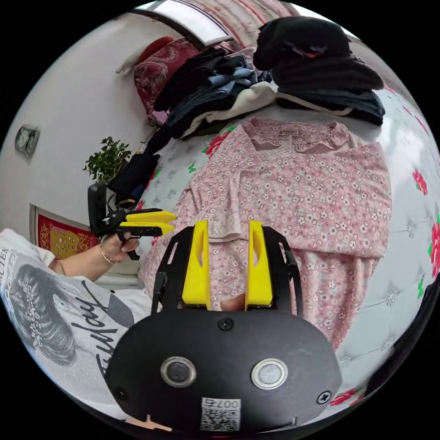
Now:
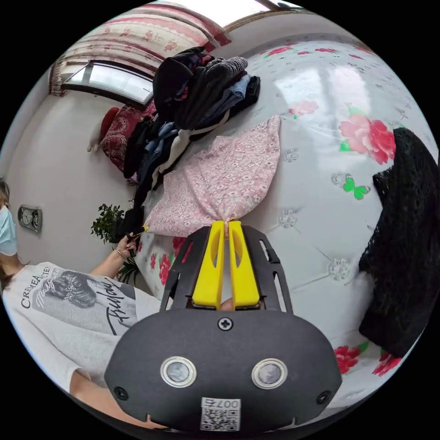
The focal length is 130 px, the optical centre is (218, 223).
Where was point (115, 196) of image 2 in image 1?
[127, 133]
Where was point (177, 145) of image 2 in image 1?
[250, 100]
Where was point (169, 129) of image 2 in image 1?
[246, 76]
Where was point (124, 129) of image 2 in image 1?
[171, 60]
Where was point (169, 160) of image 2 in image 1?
[231, 111]
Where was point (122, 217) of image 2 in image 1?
[127, 159]
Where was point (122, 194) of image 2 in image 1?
[136, 132]
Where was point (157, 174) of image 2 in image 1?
[201, 121]
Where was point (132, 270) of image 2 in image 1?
hidden
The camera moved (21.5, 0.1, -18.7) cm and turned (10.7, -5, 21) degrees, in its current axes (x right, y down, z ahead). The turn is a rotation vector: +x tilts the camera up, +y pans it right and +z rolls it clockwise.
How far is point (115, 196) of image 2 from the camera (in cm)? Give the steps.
Match in image 1: (127, 133)
Lens distortion: too large to triangulate
Depth by eye ≈ 117.6 cm
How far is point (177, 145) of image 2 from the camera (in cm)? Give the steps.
Match in image 1: (250, 100)
Lens distortion: too large to triangulate
Depth by eye ≈ 60.8 cm
